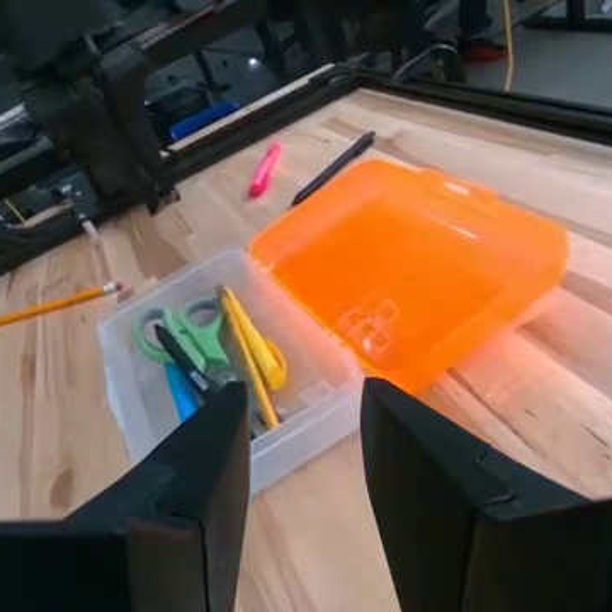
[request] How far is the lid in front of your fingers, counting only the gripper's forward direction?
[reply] 278 mm along the approach axis.
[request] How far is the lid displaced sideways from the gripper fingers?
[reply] Something like 106 mm right.
